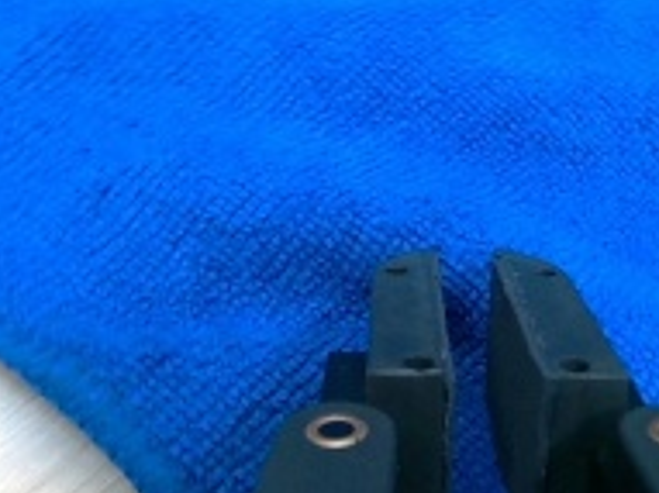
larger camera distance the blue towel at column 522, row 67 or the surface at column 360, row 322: the blue towel at column 522, row 67
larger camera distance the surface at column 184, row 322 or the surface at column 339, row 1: the surface at column 339, row 1
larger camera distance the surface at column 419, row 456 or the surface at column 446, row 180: the surface at column 446, row 180
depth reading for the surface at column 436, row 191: 6 inches
